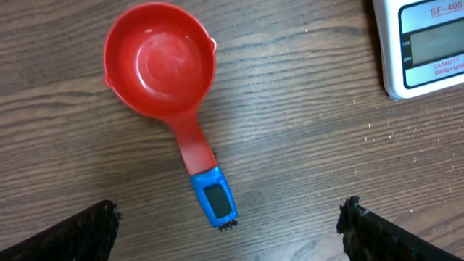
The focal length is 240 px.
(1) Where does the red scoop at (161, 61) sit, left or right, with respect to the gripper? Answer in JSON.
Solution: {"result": "left"}
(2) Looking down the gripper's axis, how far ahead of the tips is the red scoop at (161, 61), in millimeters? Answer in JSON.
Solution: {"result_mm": 93}
